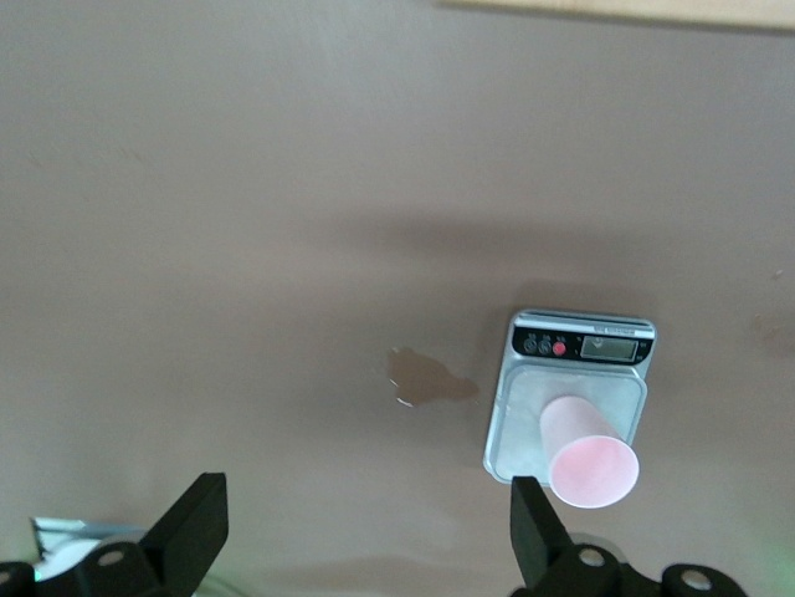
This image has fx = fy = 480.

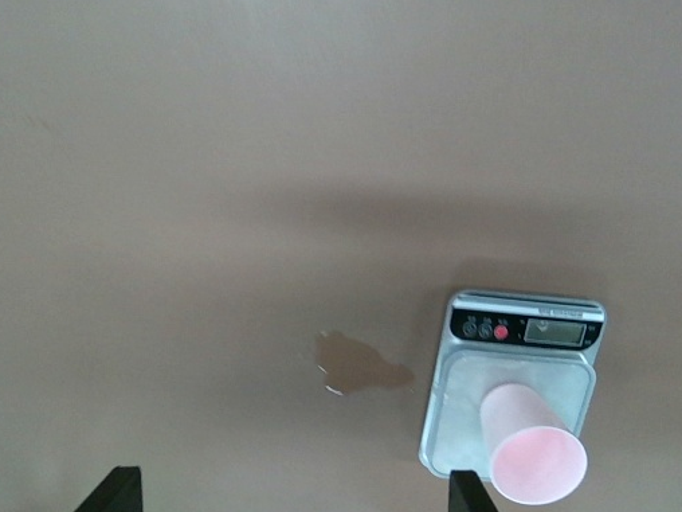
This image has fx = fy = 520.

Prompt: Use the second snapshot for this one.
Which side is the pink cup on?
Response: Right

